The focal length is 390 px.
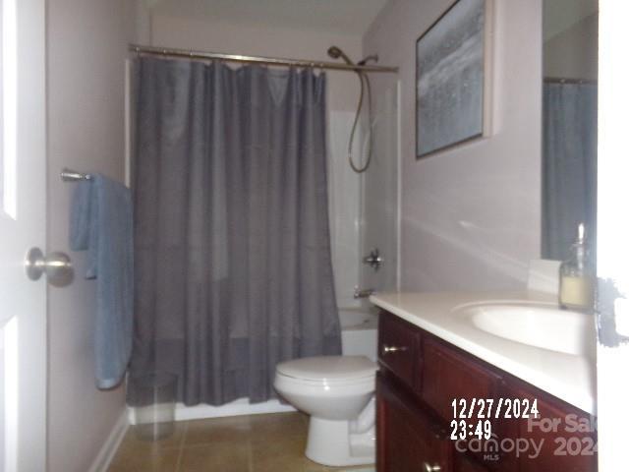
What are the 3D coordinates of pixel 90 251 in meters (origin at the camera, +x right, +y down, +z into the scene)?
(-0.79, 0.05, 1.40)

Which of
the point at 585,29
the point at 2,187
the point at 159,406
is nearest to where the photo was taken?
the point at 2,187

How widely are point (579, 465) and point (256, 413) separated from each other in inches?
75.8

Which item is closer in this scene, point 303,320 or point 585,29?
point 585,29

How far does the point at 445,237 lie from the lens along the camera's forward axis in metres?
1.74

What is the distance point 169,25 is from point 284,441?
260 centimetres

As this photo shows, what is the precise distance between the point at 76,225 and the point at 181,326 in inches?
33.0

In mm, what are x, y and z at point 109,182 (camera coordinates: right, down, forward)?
(-752, -197, 1449)

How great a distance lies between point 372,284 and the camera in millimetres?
2676

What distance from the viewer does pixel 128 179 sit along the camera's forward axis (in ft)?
6.87

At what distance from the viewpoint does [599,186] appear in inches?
14.5

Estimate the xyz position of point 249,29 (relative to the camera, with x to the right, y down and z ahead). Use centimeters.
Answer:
(-45, -143, 273)

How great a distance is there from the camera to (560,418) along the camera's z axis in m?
0.53

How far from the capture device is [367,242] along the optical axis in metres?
2.81

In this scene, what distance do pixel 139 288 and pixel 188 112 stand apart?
0.94 metres

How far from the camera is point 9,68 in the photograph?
2.23 ft

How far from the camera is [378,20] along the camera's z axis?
8.44 ft

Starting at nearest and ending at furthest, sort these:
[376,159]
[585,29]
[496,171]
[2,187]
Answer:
1. [2,187]
2. [585,29]
3. [496,171]
4. [376,159]

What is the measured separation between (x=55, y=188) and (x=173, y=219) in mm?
764

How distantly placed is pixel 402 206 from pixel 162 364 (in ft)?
4.98

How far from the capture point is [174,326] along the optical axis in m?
2.02

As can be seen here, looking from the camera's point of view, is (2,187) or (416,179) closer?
(2,187)

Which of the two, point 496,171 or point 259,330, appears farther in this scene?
point 259,330
